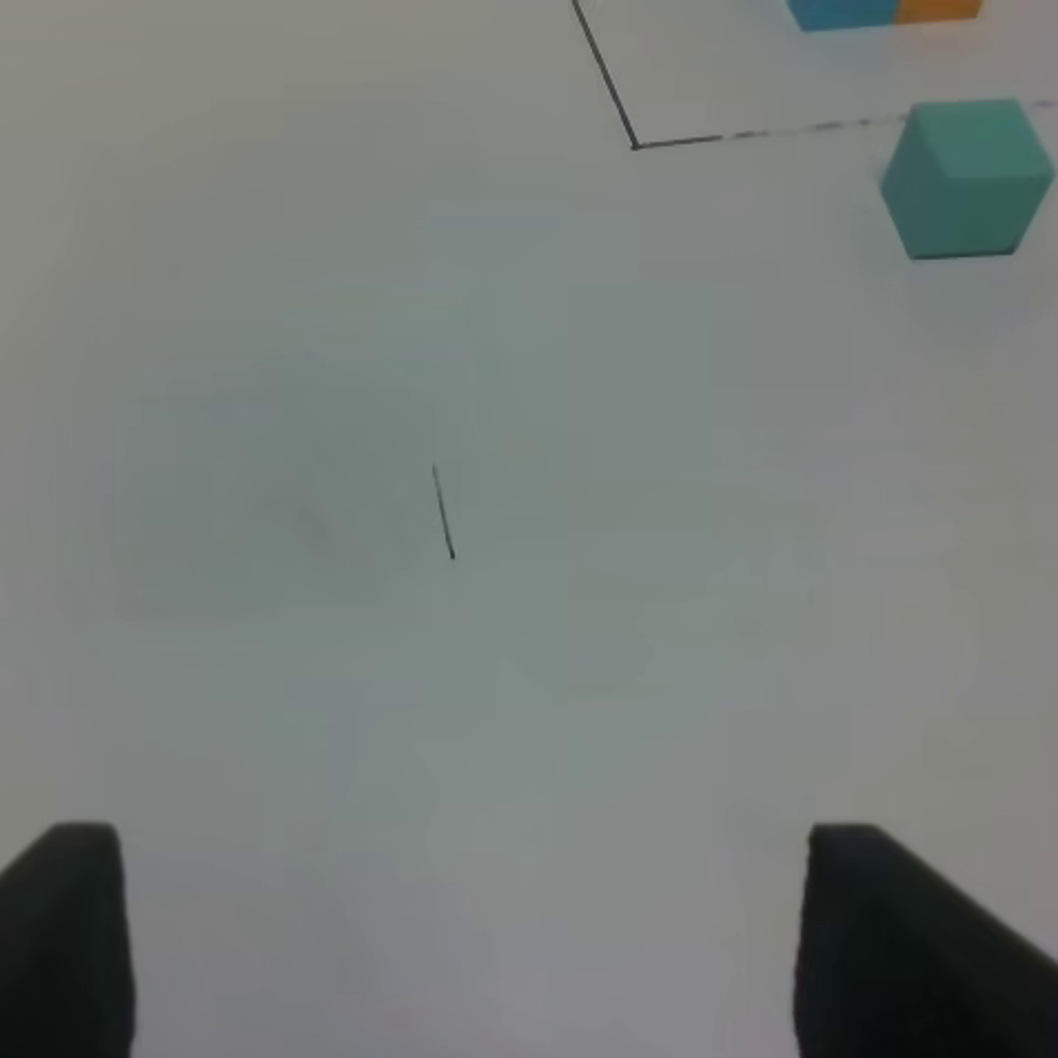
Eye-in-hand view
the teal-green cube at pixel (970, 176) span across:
57 millimetres
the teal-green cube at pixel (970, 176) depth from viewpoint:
437 millimetres
